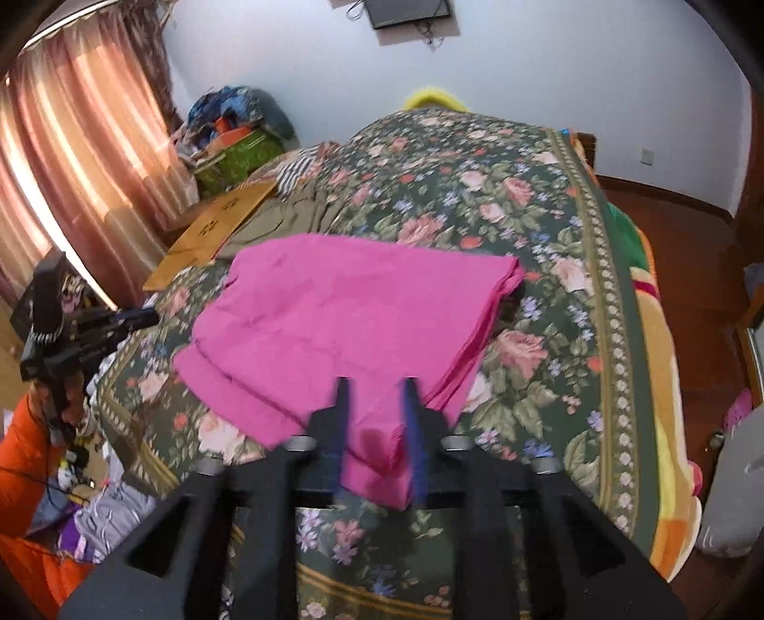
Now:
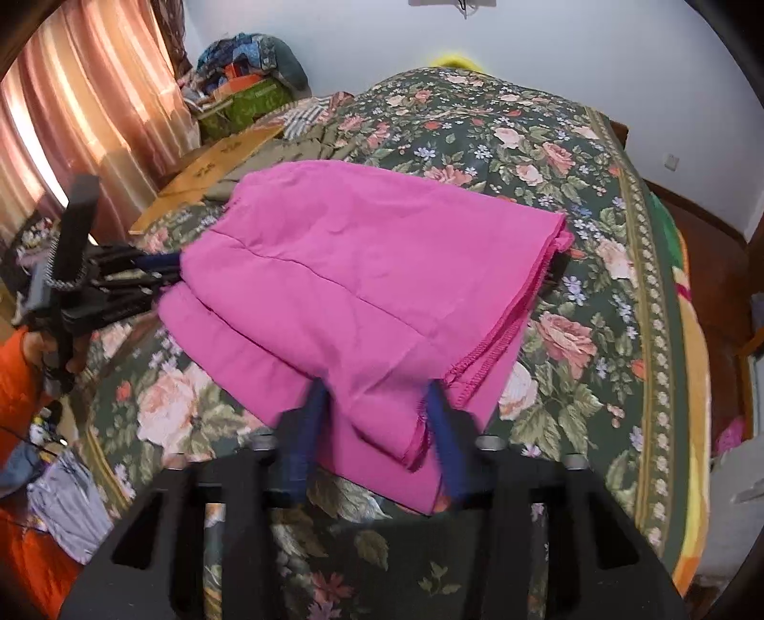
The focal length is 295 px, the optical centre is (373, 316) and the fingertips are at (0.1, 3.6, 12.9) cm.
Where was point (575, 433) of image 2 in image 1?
[529, 420]
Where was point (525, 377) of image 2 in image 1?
[481, 382]
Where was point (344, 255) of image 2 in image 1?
[329, 323]
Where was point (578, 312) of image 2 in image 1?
[533, 326]
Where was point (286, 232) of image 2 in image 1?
[282, 307]
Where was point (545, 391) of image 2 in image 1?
[499, 389]
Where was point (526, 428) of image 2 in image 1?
[484, 417]
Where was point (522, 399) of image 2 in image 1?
[478, 396]
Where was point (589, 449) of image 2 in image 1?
[544, 432]
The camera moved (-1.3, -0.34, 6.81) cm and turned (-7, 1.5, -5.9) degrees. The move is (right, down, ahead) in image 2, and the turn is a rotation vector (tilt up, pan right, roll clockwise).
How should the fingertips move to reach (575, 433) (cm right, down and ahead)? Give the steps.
Match in image 1: (529, 420)
Lens distortion: too large to triangulate
Depth by eye ~ 13.4 cm
Right of the camera ~ 11.9 cm
Down from the camera ~ 6.9 cm
From the fingertips = (right, down, depth) - fingertips = (11.9, 6.9, 13.4) - (0.1, 3.6, 12.9) = (11.8, 3.3, 0.5) cm
Is that point where the fingertips would close? no
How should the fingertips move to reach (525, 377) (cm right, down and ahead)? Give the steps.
Match in image 1: (481, 382)
Lens distortion: too large to triangulate
Depth by eye ~ 14.4 cm
Right of the camera ~ 8.3 cm
Down from the camera ~ 3.4 cm
From the fingertips = (right, down, depth) - fingertips = (8.3, 3.4, 14.4) - (0.1, 3.6, 12.9) = (8.2, -0.2, 1.5) cm
Is that point where the fingertips would close? no
